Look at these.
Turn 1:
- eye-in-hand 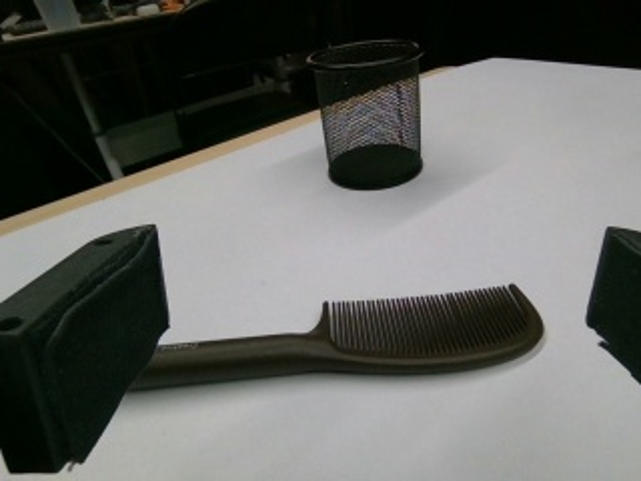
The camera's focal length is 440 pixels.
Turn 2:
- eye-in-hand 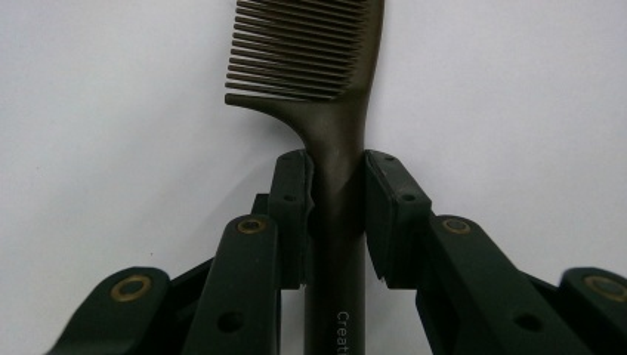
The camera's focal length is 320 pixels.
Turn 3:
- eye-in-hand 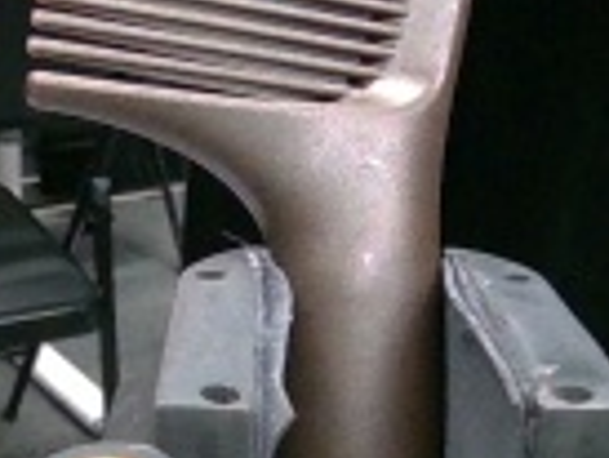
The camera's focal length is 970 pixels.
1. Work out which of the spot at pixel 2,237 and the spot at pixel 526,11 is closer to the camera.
the spot at pixel 2,237
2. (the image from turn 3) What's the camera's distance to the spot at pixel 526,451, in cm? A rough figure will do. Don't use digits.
eight centimetres
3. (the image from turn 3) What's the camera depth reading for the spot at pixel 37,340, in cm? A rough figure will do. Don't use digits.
one hundred three centimetres
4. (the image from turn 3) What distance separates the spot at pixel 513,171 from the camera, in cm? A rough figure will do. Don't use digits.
one hundred forty-four centimetres
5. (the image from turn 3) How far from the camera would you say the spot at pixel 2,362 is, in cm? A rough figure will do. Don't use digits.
one hundred sixty-six centimetres
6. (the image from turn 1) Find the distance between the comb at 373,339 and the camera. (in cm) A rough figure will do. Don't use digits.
twenty centimetres
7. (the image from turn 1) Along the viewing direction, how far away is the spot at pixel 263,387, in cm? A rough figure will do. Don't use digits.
twenty centimetres
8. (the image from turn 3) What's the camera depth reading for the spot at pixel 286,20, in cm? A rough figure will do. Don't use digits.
eleven centimetres
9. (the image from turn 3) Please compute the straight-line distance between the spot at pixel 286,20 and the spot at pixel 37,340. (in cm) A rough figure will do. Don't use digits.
ninety-seven centimetres
